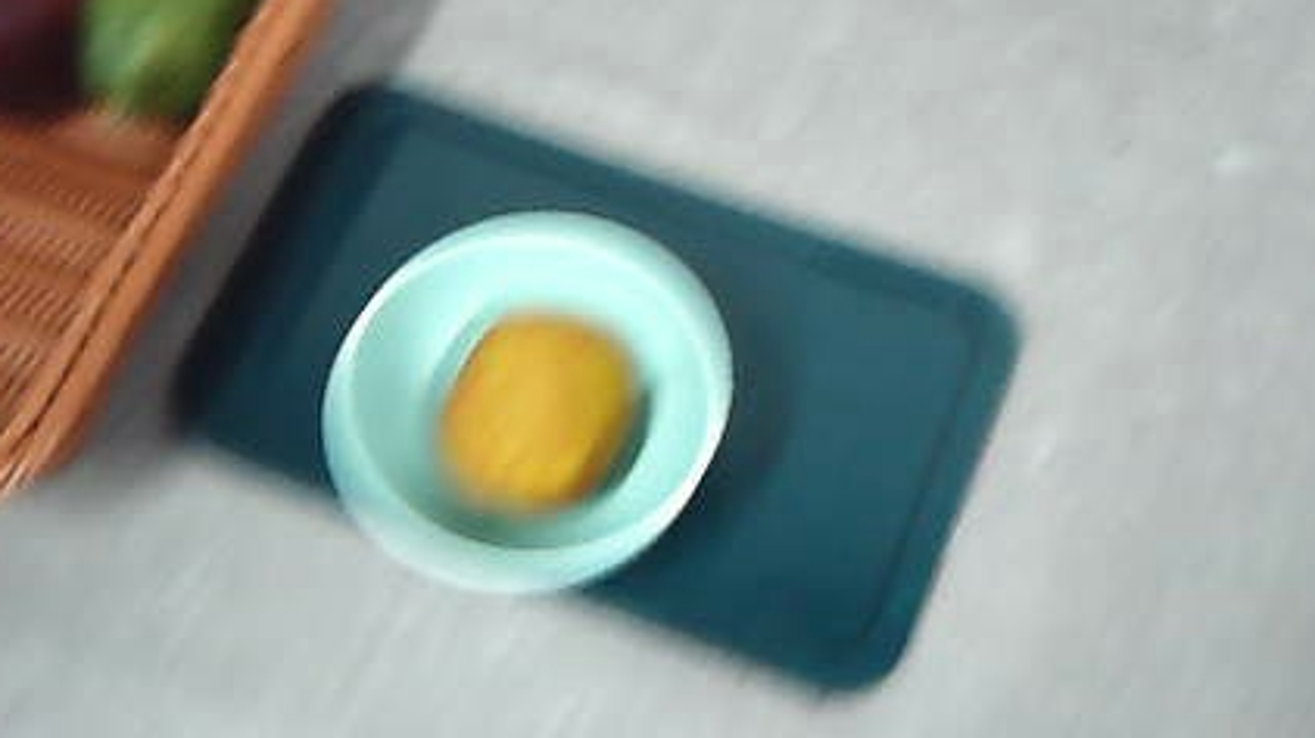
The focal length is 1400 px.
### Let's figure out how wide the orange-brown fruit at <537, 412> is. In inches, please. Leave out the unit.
2.3

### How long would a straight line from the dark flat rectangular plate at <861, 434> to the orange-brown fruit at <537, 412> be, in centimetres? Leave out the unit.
11.6

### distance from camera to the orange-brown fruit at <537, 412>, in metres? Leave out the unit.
0.440

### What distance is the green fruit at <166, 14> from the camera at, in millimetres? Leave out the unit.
477

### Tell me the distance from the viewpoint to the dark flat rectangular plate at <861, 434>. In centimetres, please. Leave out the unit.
48.3

